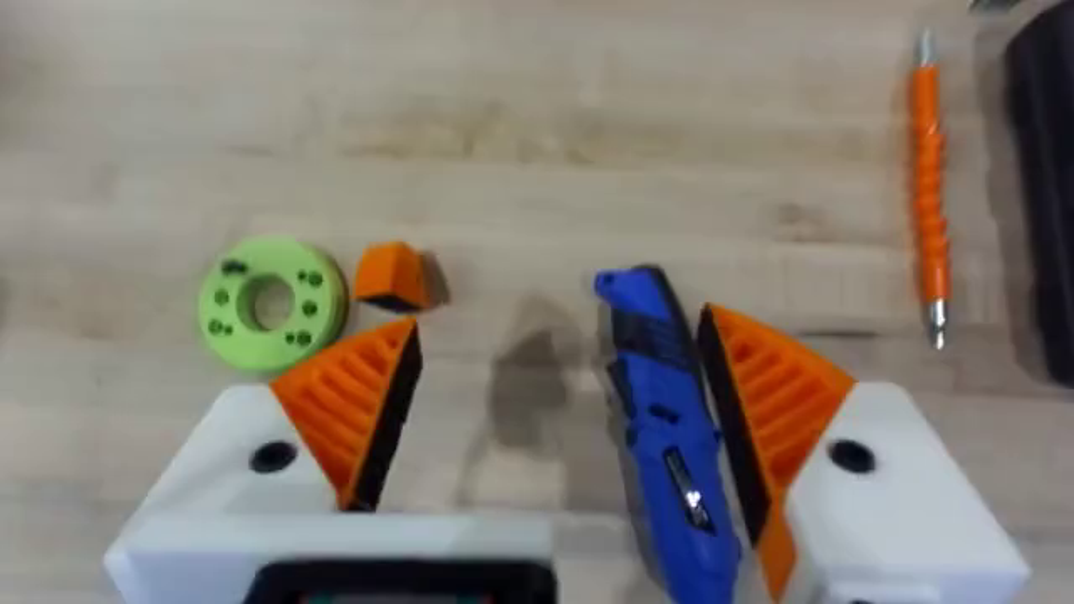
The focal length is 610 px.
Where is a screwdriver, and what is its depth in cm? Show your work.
Position in the image: (927, 133)
Edges: (923, 32), (935, 347)
Apparent size = √((935 - 923)² + (347 - 32)²) = 315 px
True size ≈ 21.1 cm
Depth = focal length × true size / apparent size = 610 × 21.1 / 315 = 40.9 cm
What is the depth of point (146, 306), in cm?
40.9
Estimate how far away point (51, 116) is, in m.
0.433
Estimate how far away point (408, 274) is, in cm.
36.0
